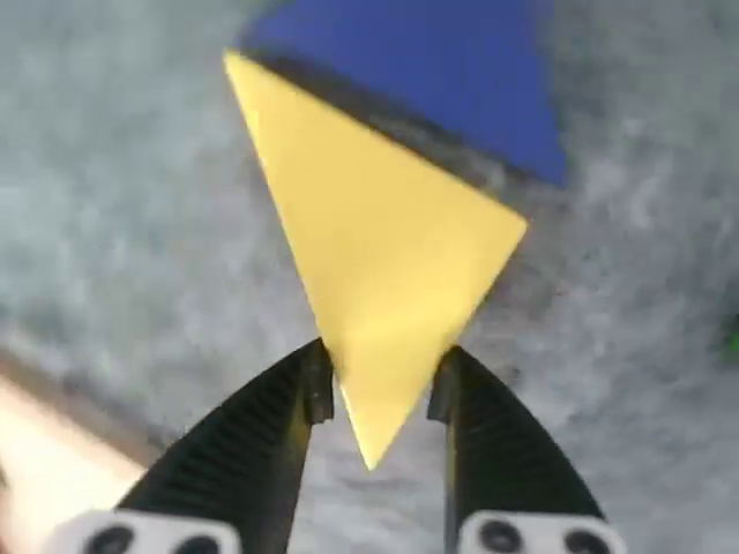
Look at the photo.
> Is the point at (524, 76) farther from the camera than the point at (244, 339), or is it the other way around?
The point at (244, 339).
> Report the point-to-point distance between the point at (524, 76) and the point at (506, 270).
4.4 cm.
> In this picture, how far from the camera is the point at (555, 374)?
14.0 cm.
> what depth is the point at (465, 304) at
11.5 cm.
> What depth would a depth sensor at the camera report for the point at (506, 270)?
12.6 cm.
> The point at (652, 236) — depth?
12.0 cm.
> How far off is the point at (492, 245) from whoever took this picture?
11.1 cm.
